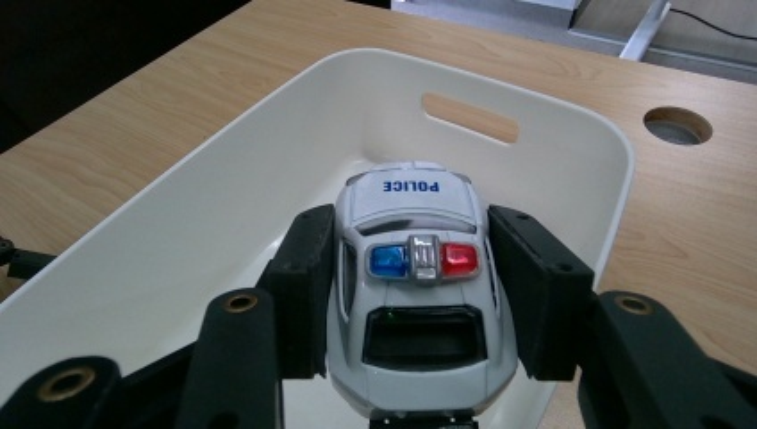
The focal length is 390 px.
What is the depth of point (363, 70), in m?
0.274
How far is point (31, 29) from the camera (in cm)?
90.1
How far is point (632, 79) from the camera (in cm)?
36.6
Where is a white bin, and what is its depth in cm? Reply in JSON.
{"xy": [183, 245], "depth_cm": 22.8}
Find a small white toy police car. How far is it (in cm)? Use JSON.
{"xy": [422, 335], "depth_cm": 7.9}
